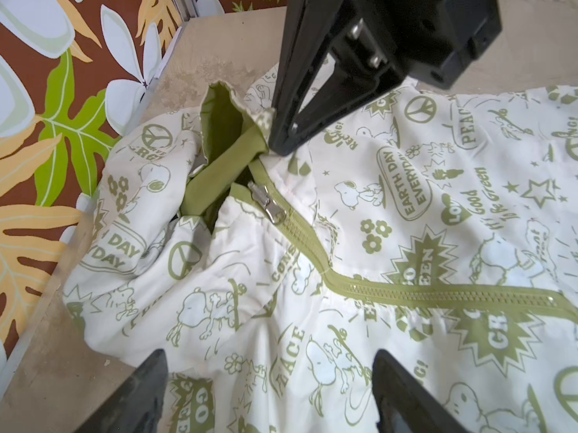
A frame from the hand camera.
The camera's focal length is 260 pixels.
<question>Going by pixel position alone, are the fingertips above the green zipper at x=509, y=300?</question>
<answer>No.</answer>
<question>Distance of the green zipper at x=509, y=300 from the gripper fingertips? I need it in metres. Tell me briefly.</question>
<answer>About 0.192 meters.</answer>
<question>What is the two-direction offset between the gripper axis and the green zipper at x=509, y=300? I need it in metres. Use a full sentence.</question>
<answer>Move the gripper 0.169 meters to the right and 0.045 meters down.</answer>
